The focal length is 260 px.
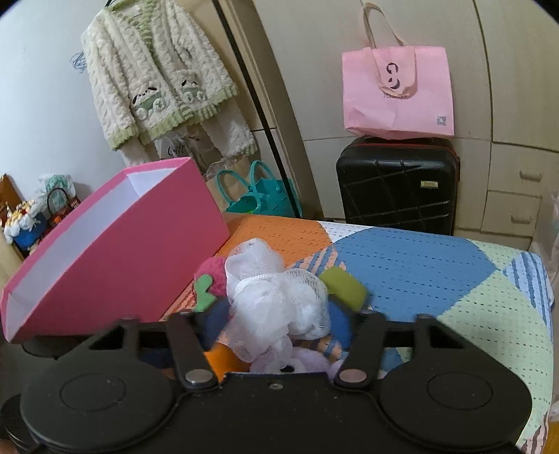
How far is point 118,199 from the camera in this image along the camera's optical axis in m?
0.365

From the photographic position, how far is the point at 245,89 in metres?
0.983

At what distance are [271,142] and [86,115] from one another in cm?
113.2

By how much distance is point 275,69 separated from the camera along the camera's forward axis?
96.3 cm

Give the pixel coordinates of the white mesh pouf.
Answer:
(276,297)

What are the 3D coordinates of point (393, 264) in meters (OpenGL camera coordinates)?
(0.101, -0.018, -0.208)

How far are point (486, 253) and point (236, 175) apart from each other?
102.7 cm

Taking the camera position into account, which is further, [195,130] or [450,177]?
[195,130]

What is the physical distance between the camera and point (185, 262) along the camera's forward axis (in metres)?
0.265

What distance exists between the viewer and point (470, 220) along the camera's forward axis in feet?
2.546

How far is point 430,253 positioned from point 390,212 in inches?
20.88

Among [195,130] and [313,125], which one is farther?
[195,130]

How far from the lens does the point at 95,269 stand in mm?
182

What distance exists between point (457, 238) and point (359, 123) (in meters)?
0.551

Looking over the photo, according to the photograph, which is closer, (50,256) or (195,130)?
(50,256)

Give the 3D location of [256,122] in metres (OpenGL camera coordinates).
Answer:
(-0.082, 0.556, -1.107)

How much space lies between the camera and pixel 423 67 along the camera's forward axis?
47.4 cm

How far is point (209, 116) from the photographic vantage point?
94.8cm
